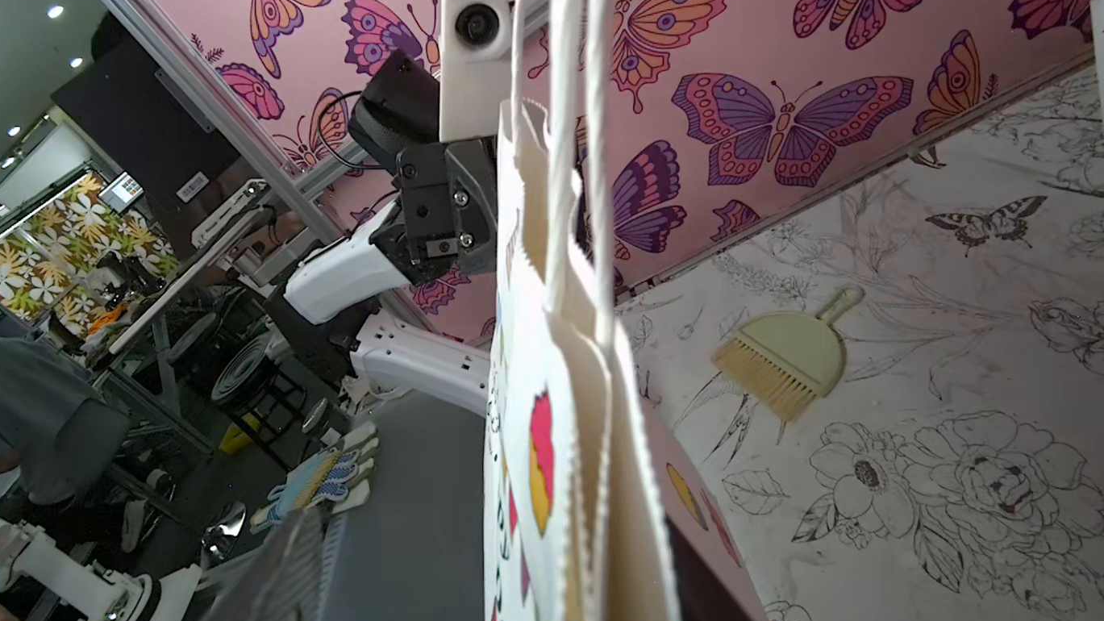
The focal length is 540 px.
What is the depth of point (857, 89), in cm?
70.9
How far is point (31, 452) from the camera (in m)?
2.164
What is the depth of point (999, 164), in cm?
58.3
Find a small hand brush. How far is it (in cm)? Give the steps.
Location: (792, 358)
Edges: (749, 394), (855, 288)
Apparent span = √((855 − 749)² + (394 − 288)²) = 150 px
True span ≈ 15.8 cm
Distance from the camera = focal length × true span ÷ apparent span = 540 × 15.8 ÷ 150 = 56.9 cm
